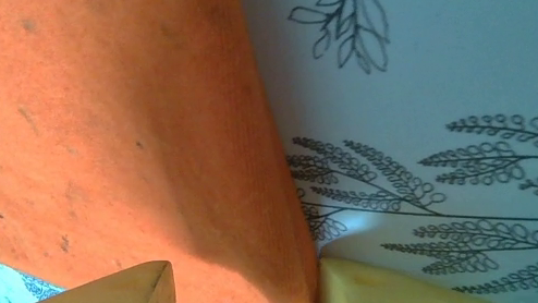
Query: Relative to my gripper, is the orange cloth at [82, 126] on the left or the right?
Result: From what I can see, left.
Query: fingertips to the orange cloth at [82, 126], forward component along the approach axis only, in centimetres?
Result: Approximately 1.8 cm.
